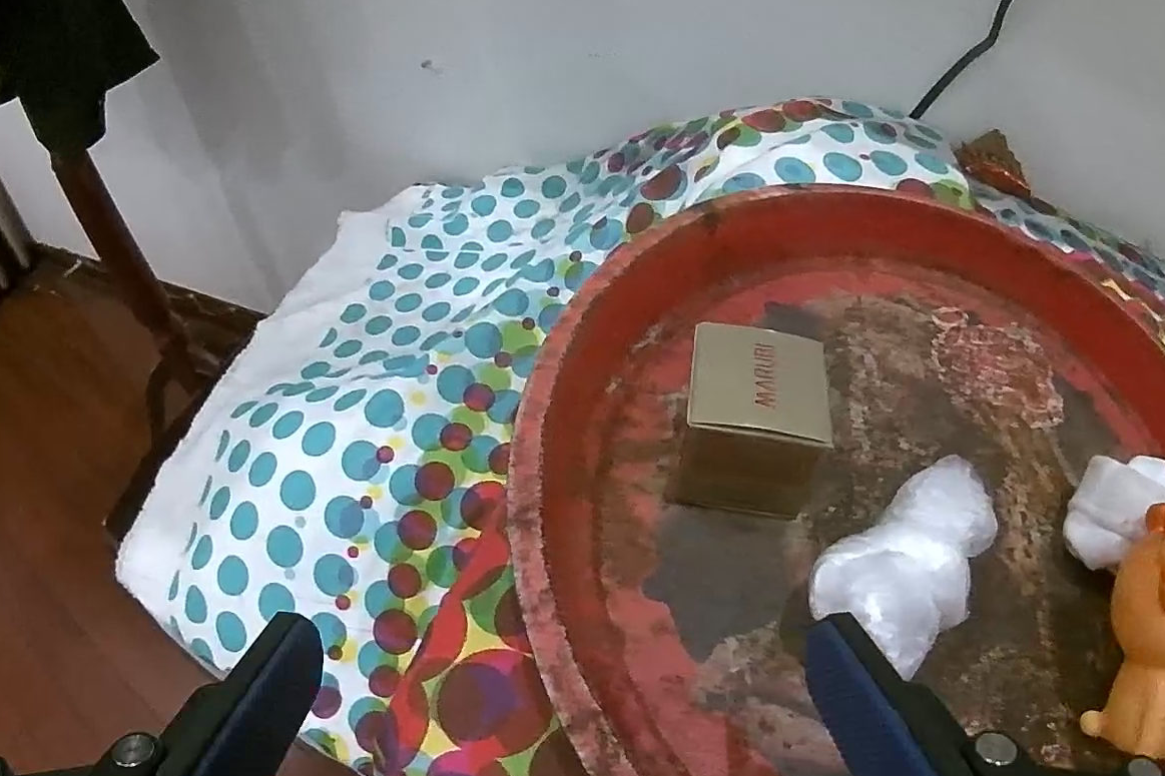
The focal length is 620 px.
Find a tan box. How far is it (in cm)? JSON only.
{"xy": [757, 428], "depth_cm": 17.0}
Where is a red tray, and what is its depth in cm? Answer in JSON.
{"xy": [668, 622], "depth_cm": 18.2}
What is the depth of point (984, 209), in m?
0.310
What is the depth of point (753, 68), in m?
0.395
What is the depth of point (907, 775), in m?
0.066
